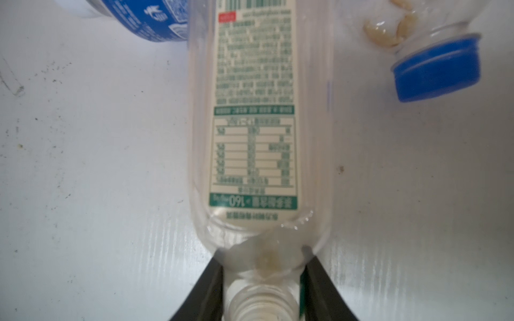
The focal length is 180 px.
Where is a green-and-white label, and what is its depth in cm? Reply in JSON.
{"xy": [254, 193], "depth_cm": 7.0}
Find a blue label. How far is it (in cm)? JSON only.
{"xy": [156, 19], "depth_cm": 10.1}
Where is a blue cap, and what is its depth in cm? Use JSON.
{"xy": [441, 69], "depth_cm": 8.4}
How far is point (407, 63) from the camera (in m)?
0.090
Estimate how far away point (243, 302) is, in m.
0.071
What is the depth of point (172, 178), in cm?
13.2
